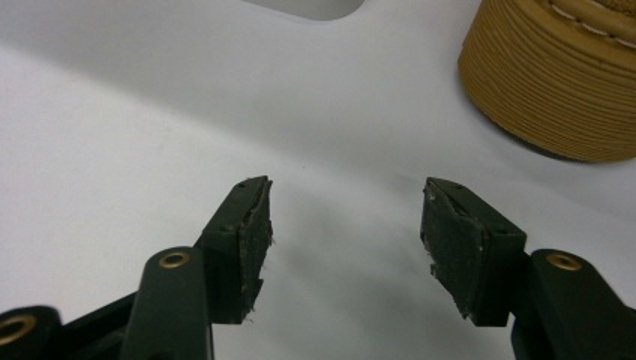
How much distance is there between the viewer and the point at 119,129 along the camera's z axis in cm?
14.4

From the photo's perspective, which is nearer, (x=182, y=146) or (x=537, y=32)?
(x=537, y=32)

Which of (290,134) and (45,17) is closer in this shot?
(290,134)

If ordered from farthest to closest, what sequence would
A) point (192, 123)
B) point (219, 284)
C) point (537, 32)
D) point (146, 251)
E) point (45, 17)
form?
point (45, 17)
point (192, 123)
point (146, 251)
point (537, 32)
point (219, 284)

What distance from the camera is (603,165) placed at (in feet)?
0.41

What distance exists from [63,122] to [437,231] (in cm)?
16.5

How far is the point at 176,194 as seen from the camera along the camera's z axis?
130 millimetres

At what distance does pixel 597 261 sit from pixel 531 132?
4.9cm

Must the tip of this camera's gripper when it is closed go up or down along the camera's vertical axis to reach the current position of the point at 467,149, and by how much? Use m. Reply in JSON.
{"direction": "up", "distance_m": 0.019}

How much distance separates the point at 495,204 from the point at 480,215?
0.189ft

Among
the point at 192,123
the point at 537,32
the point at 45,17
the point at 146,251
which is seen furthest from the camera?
the point at 45,17

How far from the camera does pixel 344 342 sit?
0.345 ft

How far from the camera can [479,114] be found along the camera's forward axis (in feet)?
0.45

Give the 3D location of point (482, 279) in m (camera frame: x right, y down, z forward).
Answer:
(0.034, 0.020, 0.066)

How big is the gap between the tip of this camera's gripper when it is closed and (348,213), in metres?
0.01

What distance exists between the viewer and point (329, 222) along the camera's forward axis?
121mm

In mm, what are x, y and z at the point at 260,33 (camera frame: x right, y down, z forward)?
(-29, -73, 162)

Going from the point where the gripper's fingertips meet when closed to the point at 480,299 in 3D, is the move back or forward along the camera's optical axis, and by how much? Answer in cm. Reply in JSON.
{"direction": "back", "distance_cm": 4.5}

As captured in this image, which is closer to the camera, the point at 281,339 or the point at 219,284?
the point at 219,284

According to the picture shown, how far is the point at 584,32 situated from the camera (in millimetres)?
92

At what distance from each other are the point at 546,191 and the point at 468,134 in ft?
0.12

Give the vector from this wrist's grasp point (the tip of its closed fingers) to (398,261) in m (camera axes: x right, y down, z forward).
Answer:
(0.019, 0.022, 0.002)

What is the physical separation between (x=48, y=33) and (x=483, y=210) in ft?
0.73

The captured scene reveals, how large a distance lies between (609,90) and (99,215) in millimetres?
179

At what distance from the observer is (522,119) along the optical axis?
116 millimetres

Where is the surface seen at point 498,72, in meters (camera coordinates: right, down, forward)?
(0.064, -0.038, 0.114)

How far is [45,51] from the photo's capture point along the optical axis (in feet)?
0.55
